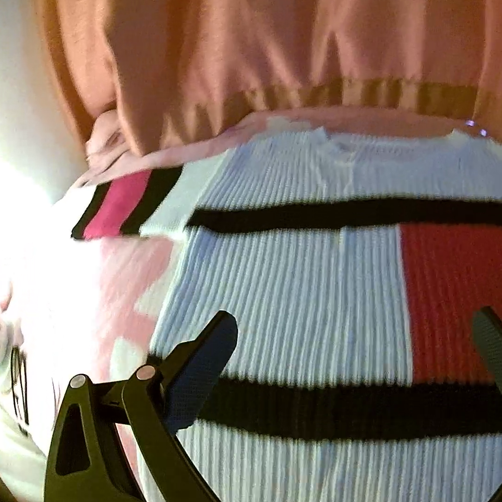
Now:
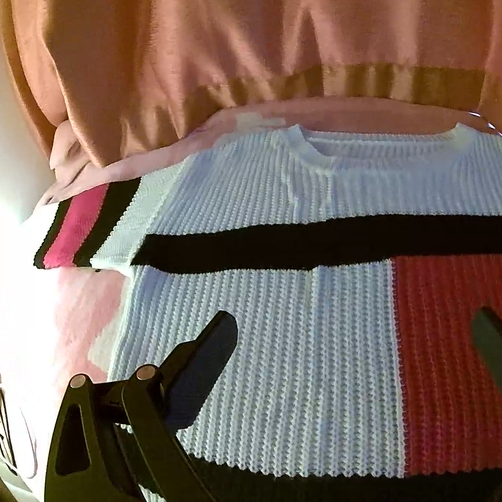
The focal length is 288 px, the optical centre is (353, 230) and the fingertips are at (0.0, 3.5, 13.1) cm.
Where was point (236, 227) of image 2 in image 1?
[275, 203]
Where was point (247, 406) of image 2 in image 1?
[288, 326]
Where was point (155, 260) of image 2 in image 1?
[207, 225]
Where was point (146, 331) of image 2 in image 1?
[199, 278]
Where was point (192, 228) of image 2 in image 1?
[237, 203]
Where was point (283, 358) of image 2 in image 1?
[318, 291]
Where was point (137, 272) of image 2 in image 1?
[191, 234]
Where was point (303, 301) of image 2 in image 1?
[333, 254]
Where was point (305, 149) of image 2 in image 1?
[329, 146]
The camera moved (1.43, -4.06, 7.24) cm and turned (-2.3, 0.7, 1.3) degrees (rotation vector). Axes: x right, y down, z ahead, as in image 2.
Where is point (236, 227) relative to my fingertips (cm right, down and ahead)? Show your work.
Same point in image 1: (275, 203)
Lens distortion: too large to triangulate
Depth ≈ 25.4 cm
Right of the camera ≈ -10.9 cm
Down from the camera ≈ -0.3 cm
Offset = (right, down, depth) - fingertips = (-10.9, -0.3, 25.4) - (0.0, 3.5, 13.1) = (-10.9, -3.8, 12.3) cm
Is that point where the fingertips would close? no
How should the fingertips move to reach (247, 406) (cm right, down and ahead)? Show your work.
Same point in image 1: (288, 326)
Lens distortion: too large to triangulate
Depth ≈ 15.3 cm
Right of the camera ≈ -6.8 cm
Down from the camera ≈ 11.5 cm
Offset = (right, down, depth) - fingertips = (-6.8, 11.5, 15.3) - (0.0, 3.5, 13.1) = (-6.8, 8.0, 2.2) cm
Is that point where the fingertips would close? no
